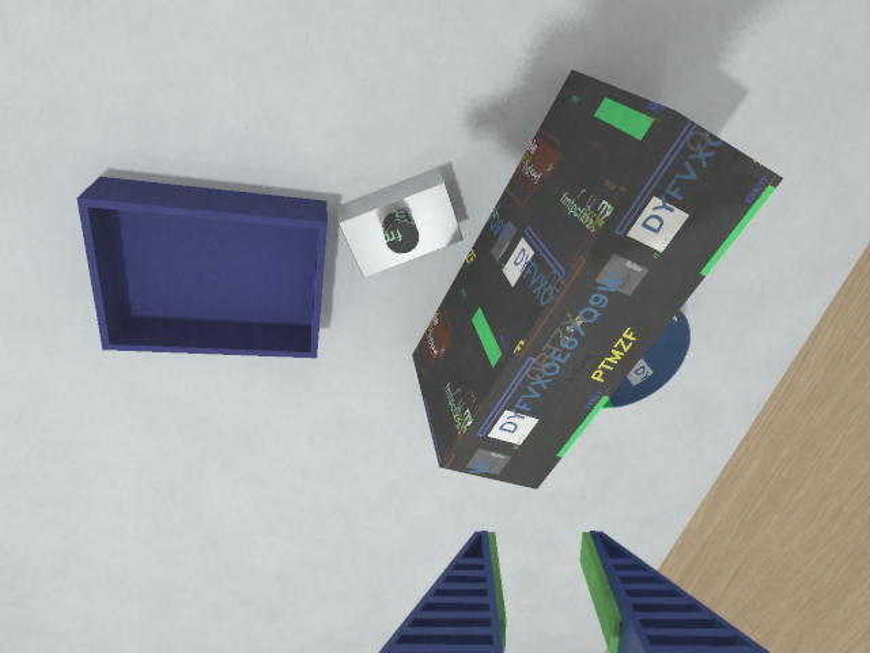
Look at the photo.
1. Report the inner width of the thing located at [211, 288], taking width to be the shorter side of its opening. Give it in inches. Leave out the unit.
3.8
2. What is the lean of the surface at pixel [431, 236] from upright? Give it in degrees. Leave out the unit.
90
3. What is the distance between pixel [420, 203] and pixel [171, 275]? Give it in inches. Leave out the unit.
7.2
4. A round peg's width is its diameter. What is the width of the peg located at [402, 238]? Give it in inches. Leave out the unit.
0.9
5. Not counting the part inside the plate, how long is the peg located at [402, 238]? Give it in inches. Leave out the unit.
0.8
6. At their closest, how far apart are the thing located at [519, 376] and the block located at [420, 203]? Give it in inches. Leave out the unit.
0.9
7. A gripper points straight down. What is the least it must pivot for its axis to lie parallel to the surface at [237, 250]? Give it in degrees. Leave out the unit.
90
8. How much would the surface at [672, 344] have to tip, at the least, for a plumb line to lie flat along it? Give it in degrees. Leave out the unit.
6
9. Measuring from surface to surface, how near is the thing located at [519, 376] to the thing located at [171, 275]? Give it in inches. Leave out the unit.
3.3
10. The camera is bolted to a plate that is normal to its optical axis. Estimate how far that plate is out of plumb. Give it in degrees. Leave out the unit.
55
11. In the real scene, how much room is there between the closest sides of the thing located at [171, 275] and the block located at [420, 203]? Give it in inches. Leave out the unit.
0.3
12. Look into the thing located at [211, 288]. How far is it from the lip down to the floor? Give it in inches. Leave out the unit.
1.4
